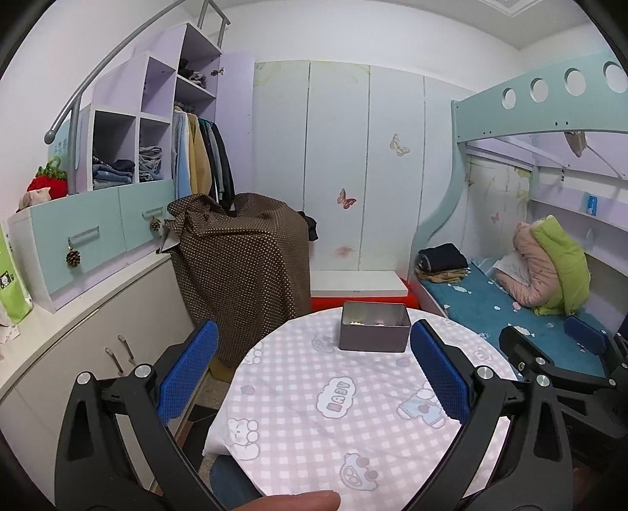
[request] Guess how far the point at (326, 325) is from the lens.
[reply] approximately 55.8 centimetres
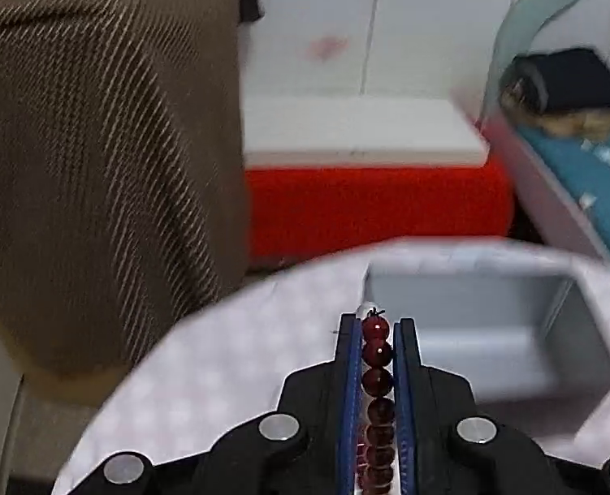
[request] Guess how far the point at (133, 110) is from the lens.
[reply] approximately 54.9 centimetres
